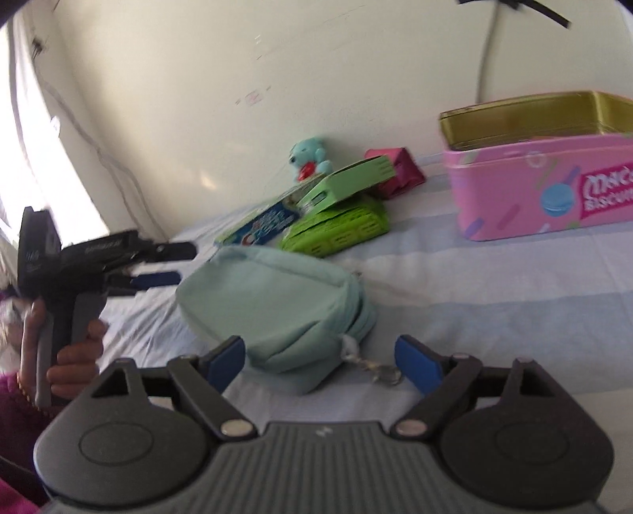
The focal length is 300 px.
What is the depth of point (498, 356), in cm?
12.7
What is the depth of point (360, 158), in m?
0.51
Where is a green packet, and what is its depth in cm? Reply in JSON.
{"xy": [357, 220], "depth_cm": 27.0}
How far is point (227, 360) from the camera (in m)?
0.11
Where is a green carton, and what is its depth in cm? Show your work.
Pixel: (366, 174)
Opposite edges: (337, 170), (350, 196)
Span in pixels = sqrt((350 - 337)**2 + (196 - 170)**2) = 29 px
Physical span ~ 2.8 cm
Depth = focal length * physical span / span in pixels = 300 * 2.8 / 29 = 29.0 cm
